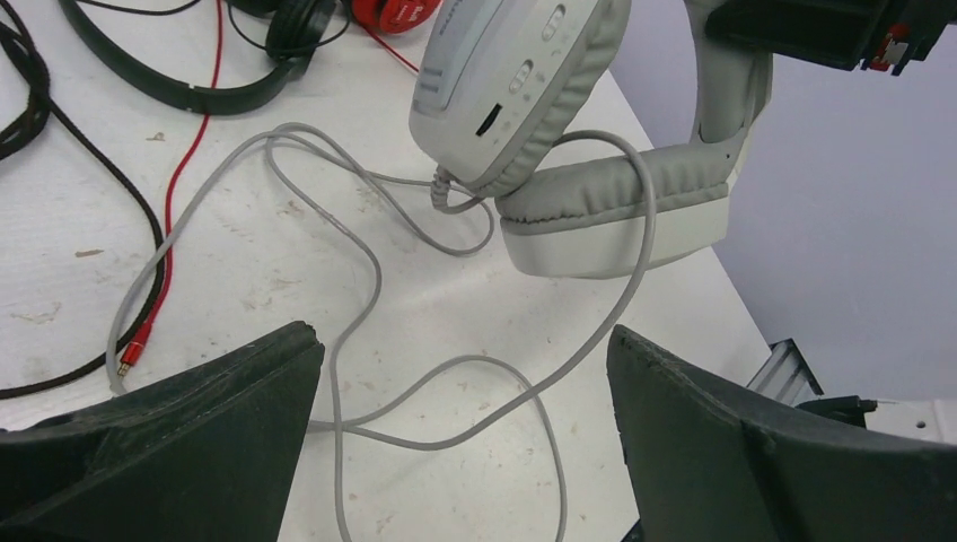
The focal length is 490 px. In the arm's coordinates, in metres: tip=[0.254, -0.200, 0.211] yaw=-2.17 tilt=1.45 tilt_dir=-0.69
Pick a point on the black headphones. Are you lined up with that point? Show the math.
Black headphones: pixel (287, 40)
Spot straight below the gripper: (278, 443)
Error right in the image: about -0.067 m
Error up in the image: about 0.274 m
Image right, in the arm's axes = (cos(yaw), sin(yaw)) = (cos(-2.17), sin(-2.17)) = (-0.564, -0.826)
Image up, in the arm's axes = (-sin(yaw), cos(yaw)) = (0.826, -0.564)
Move = error right * image right + error up * image up = -0.067 * (-0.564, -0.826) + 0.274 * (0.826, -0.564) = (0.264, -0.099) m
Goal = tip + move = (0.254, -0.200) + (0.264, -0.099) = (0.518, -0.299) m
Distance to move = sqrt(0.264^2 + (-0.099)^2) = 0.282 m
Lined up (within 0.02 m)? 0.282 >= 0.02, so no
